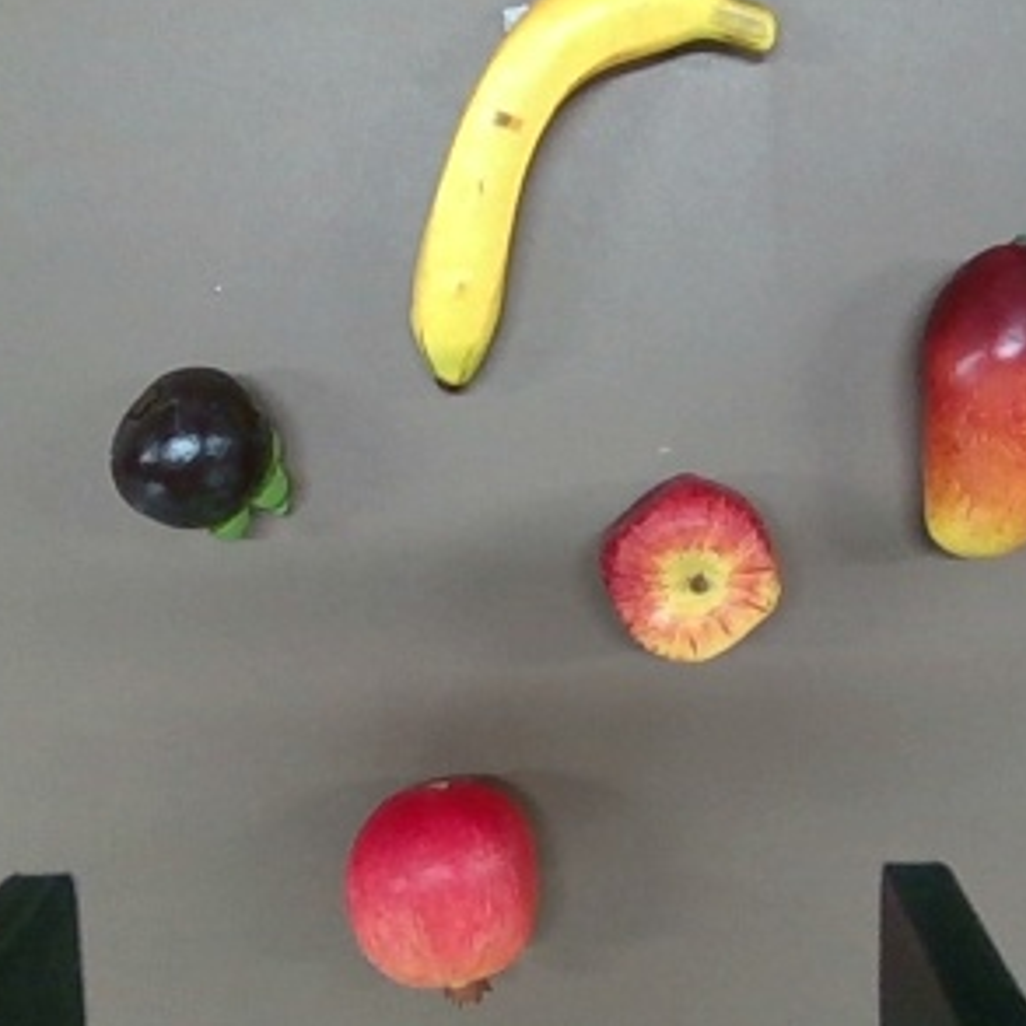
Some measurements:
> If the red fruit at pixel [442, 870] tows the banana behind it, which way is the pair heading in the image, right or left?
left
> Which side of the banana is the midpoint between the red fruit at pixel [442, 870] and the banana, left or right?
left
